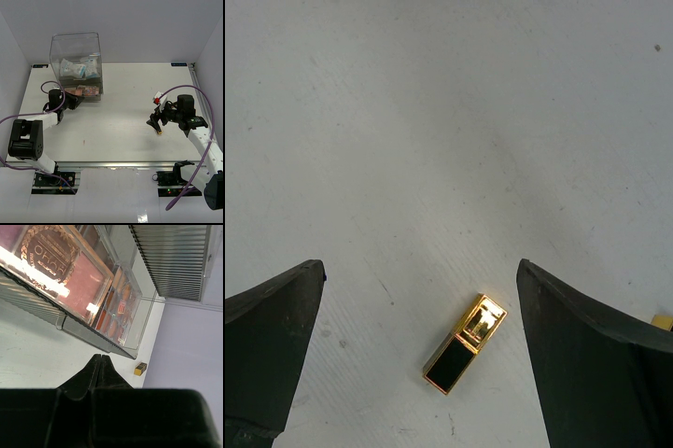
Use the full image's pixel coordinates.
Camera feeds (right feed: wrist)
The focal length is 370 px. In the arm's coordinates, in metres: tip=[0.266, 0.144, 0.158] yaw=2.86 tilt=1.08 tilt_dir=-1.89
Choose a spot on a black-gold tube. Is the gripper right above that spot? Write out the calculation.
Black-gold tube: pixel (465, 341)
Going straight down, the gripper lands at: (413, 284)
Gap right in the picture ≈ 0.038 m
Gap up in the picture ≈ -0.041 m
Picture right, in the arm's axes = (cos(yaw), sin(yaw)) = (cos(2.86), sin(2.86)) = (-0.961, 0.278)
Picture up, in the arm's axes = (-sin(yaw), cos(yaw)) = (-0.278, -0.961)
Move = gap right × picture right + gap up × picture up = 0.038 × (-0.961, 0.278) + (-0.041) × (-0.278, -0.961) = (-0.025, 0.050) m
New position = tip + move = (0.266, 0.144) + (-0.025, 0.050) = (0.241, 0.194) m
Distance to move = √((-0.025)² + 0.050²) = 0.056 m
Lined up (within 0.02 m)? 0.056 ≥ 0.02, so no
